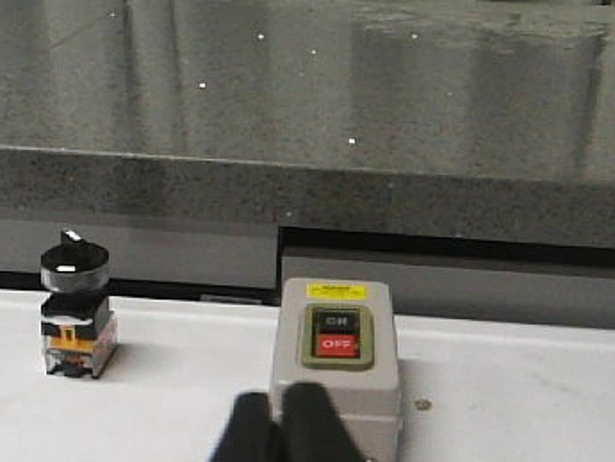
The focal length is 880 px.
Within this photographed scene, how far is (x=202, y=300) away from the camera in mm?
551

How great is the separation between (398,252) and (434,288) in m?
0.031

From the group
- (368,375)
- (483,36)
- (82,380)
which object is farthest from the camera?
(483,36)

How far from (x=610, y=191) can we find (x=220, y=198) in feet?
0.712

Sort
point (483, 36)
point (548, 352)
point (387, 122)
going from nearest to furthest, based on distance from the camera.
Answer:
1. point (548, 352)
2. point (387, 122)
3. point (483, 36)

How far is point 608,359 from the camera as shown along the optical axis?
0.503m

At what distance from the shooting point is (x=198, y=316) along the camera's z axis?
52.5 cm

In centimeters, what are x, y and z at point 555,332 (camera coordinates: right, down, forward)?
(14.6, 6.0, 52.7)

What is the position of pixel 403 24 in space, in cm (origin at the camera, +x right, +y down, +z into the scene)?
(10.0, -21.6, 91.8)

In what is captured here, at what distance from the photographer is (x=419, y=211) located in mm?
501

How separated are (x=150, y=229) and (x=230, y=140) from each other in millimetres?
73

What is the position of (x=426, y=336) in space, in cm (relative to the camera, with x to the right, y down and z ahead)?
(7.0, 6.1, 51.7)

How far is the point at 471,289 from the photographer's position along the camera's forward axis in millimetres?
532

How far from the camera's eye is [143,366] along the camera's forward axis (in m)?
0.473

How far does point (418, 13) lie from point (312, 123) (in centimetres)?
45.6

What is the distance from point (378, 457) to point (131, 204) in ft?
0.704

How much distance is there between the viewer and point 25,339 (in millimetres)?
492

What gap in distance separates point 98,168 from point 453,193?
0.667 feet

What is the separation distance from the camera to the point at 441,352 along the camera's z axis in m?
0.500

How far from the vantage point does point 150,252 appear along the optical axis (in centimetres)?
53.9

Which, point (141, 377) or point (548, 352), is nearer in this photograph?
point (141, 377)

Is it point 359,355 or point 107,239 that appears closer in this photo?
point 359,355

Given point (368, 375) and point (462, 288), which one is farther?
point (462, 288)
